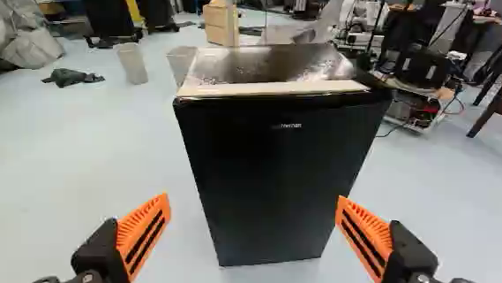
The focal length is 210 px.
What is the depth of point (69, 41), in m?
4.138
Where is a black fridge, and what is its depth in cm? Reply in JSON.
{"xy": [278, 172], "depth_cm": 57.2}
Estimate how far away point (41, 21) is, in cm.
302.0
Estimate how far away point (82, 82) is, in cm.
249.1
